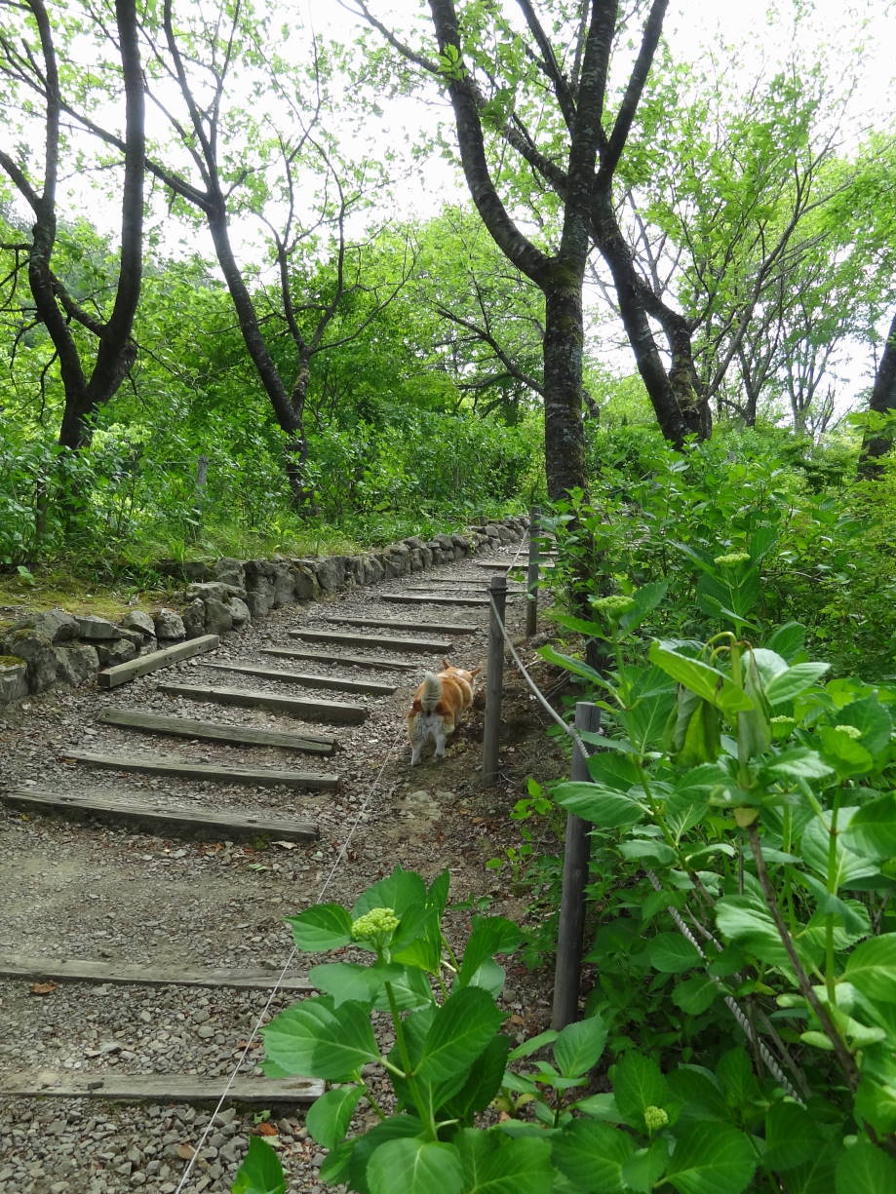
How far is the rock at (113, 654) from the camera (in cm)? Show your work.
Edge pixels: (98, 657), (136, 648)
True span ≈ 30.3 cm
Span in pixels = √((136 - 98)² + (657 - 648)²) = 39 px
Focal length ≈ 700 px
Depth = focal length · true span / span in pixels = 700 · 30.3 / 39 = 543.8 cm
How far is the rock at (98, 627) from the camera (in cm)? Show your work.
Edge pixels: (77, 634), (121, 633)
True span ≈ 32.8 cm
Span in pixels = √((121 - 77)² + (634 - 633)²) = 44 px
Depth = focal length · true span / span in pixels = 700 · 32.8 / 44 = 521.8 cm
